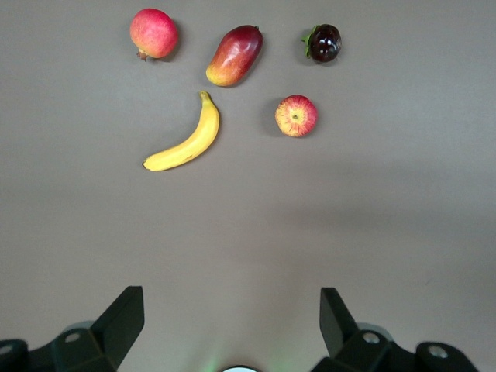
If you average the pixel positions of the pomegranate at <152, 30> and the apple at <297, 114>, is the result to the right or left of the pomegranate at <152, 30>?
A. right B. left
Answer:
A
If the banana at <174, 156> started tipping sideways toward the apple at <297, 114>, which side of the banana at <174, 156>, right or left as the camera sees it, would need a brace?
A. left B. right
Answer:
B
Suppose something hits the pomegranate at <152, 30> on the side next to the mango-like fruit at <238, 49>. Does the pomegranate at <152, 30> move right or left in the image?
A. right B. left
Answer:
B
